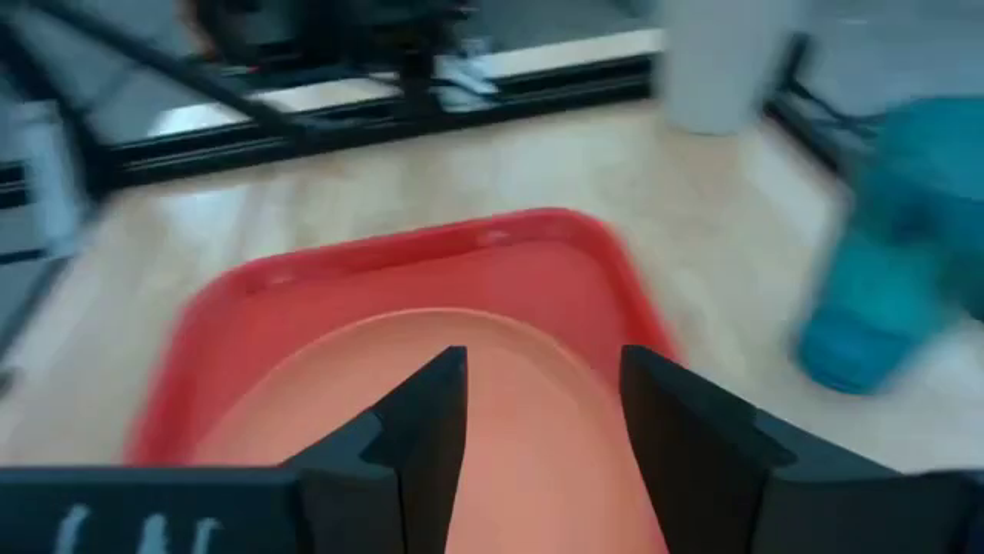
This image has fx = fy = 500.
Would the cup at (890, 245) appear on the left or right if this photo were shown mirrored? left
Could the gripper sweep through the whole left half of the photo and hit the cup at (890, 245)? no
